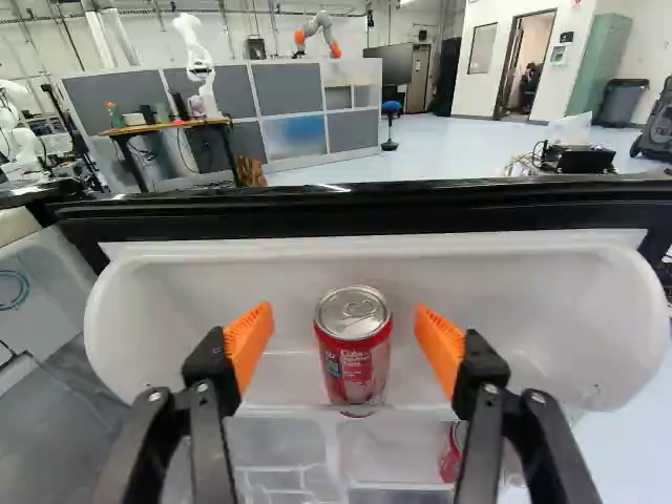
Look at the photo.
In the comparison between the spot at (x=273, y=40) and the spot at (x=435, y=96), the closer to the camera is the spot at (x=273, y=40).
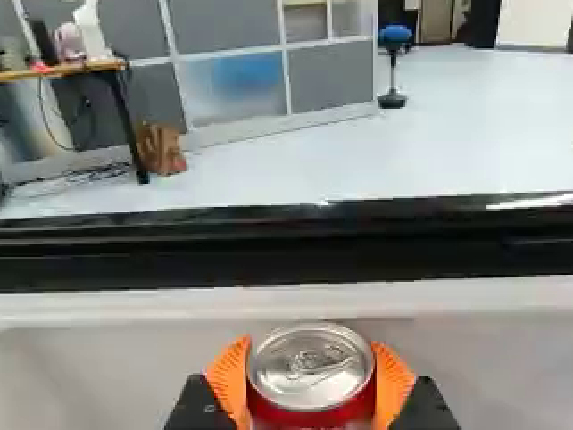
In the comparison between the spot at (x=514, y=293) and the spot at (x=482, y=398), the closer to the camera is the spot at (x=514, y=293).
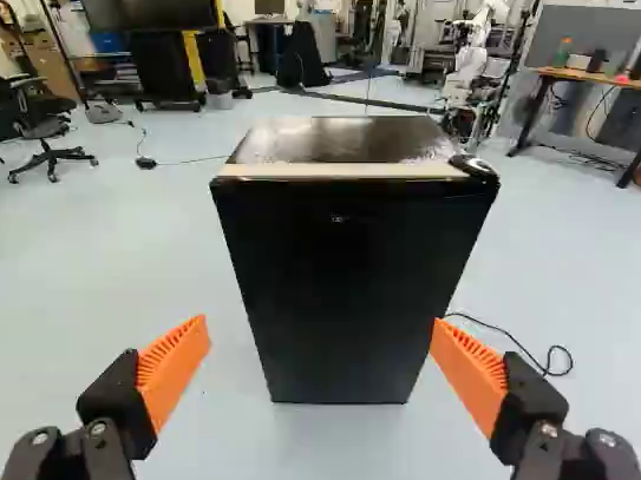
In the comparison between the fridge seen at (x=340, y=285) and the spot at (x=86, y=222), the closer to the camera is the fridge seen at (x=340, y=285).
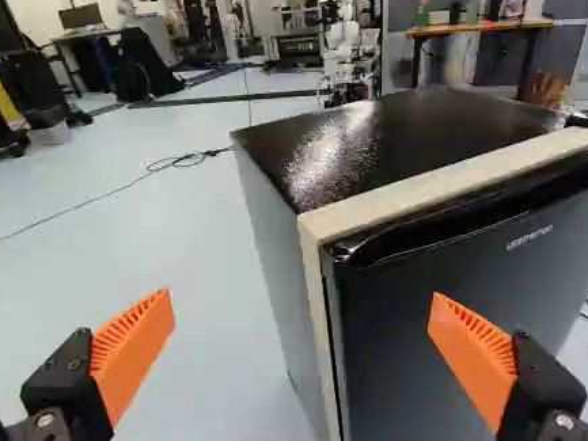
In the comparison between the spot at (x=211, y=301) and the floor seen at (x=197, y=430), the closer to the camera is the floor seen at (x=197, y=430).
